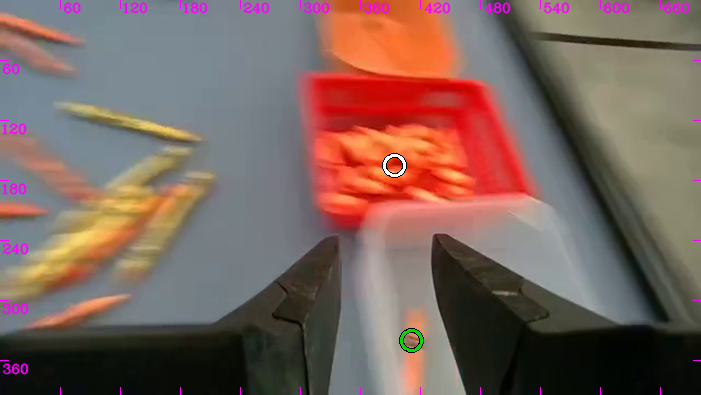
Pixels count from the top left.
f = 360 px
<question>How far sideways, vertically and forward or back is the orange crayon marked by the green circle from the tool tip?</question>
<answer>To bring the fingertips to the orange crayon marked by the green circle, the gripper must move 2.8 centimetres to the right, 11.5 centimetres down and 9.0 centimetres forward.</answer>
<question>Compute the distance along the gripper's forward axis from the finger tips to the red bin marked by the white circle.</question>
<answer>The remaining forward travel before the fingers are even with the red bin marked by the white circle is 19.4 centimetres.</answer>
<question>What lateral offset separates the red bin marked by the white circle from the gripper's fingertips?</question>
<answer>Measured sideways from the fingers, the position of the red bin marked by the white circle is 2.5 centimetres to the right.</answer>
